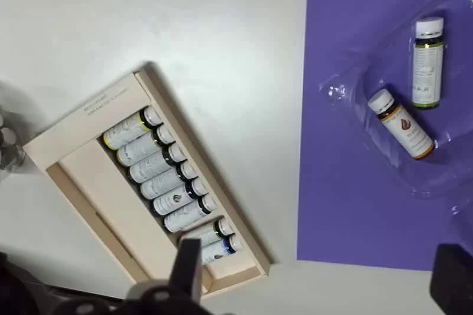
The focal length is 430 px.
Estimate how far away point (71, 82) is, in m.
0.483
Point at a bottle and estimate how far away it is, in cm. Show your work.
Pixel: (394, 116)
Opposite edges: (374, 95), (428, 155)
Size in the image = √((428 - 374)² + (155 - 95)²) = 81 px
True size ≈ 8.1 cm
Depth = focal length × true size / size in the image = 430 × 8.1 / 81 = 43.0 cm
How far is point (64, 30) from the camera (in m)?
0.455
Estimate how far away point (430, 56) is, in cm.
37.9
